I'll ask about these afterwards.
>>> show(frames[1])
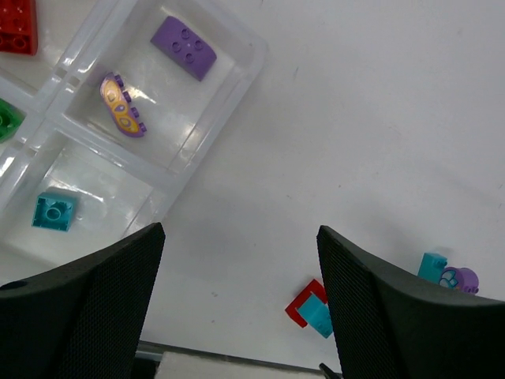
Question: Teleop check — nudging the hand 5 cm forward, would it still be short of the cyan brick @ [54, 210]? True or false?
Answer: true

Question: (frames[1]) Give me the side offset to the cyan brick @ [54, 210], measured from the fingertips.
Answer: left by 19.3 cm

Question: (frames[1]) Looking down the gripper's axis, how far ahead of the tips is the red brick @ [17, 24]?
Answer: around 19.2 cm

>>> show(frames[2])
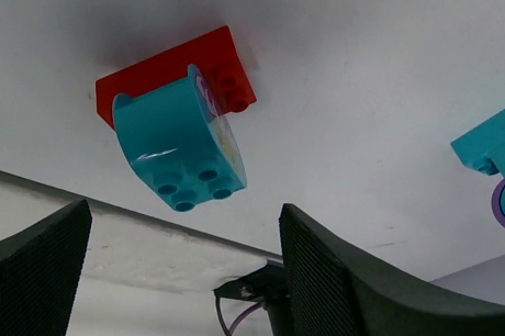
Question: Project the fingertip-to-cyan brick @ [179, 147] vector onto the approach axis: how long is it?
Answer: around 1.4 cm

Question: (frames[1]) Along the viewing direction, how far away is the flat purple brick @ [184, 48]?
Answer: around 30.6 cm

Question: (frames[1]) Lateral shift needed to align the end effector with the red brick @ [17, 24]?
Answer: left by 19.6 cm

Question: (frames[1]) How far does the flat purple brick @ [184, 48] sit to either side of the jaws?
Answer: left by 6.4 cm

